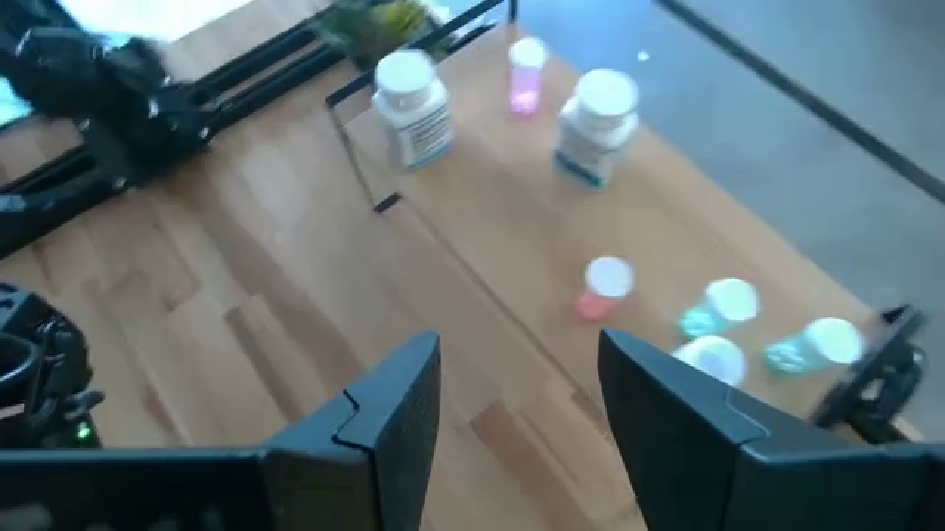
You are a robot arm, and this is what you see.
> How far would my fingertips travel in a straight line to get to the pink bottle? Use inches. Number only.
12.1
